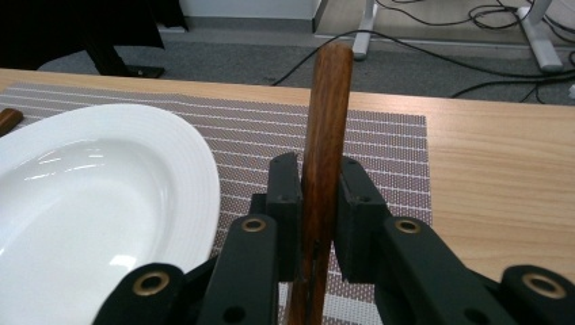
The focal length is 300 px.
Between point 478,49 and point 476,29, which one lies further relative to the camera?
point 476,29

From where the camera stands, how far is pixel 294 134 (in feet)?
0.781

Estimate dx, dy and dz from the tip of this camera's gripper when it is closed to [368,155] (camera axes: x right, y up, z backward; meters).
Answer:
(0.051, 0.014, -0.105)

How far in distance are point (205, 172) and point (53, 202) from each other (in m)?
0.126

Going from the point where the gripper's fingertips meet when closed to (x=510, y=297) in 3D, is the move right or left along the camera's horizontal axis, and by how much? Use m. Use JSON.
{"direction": "right", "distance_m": 0.033}

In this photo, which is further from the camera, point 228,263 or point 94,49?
point 94,49

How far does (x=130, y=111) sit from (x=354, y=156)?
0.573 feet

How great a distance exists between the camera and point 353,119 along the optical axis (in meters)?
0.242

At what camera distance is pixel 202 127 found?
256mm

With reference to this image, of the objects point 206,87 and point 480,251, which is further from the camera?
point 206,87

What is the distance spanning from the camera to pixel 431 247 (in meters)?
0.063

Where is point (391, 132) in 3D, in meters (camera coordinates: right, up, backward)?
(0.082, 0.024, -0.229)

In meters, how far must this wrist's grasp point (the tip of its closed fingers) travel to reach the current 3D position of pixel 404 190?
0.109

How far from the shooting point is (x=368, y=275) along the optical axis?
79 mm

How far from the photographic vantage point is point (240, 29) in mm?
1722

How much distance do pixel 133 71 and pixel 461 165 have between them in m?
1.700

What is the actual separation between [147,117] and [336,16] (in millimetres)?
1712

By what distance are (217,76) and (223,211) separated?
1359mm

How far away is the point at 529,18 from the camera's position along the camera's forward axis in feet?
4.606

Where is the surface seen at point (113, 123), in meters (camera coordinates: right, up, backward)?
(-0.133, 0.030, -0.224)

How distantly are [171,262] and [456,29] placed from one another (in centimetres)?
178.1

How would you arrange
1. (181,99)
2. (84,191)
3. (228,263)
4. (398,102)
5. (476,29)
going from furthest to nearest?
(476,29) > (181,99) > (398,102) > (84,191) > (228,263)

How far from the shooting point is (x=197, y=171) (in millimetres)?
184

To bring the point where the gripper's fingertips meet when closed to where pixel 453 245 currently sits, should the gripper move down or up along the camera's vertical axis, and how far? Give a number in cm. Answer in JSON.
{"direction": "down", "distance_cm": 4.0}

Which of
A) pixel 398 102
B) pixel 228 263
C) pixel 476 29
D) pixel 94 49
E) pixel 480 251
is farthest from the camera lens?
pixel 476 29

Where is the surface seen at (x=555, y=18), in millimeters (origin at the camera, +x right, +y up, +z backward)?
(1326, 716, -1447)

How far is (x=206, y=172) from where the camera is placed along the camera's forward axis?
180mm
